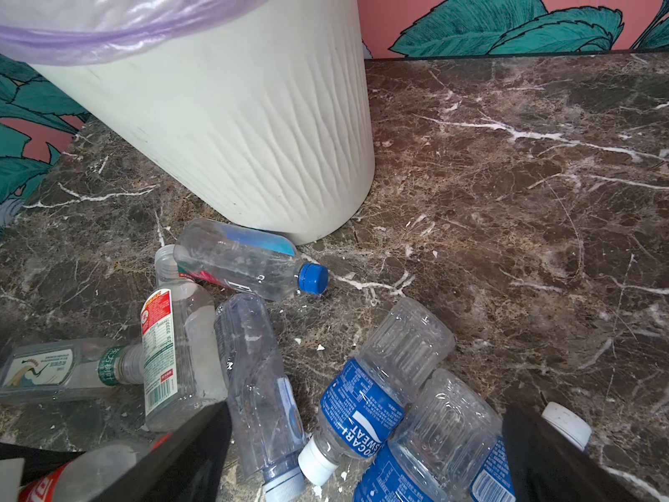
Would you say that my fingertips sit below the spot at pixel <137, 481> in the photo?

no

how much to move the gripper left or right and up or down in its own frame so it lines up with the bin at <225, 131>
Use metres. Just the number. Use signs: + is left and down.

0.095, -0.073

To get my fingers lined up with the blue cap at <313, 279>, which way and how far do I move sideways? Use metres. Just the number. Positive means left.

0.050

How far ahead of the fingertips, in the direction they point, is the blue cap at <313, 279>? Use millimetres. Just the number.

195

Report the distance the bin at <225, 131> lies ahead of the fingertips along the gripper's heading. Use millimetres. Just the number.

156

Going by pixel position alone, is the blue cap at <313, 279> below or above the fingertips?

above

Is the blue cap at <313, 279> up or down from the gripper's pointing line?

down

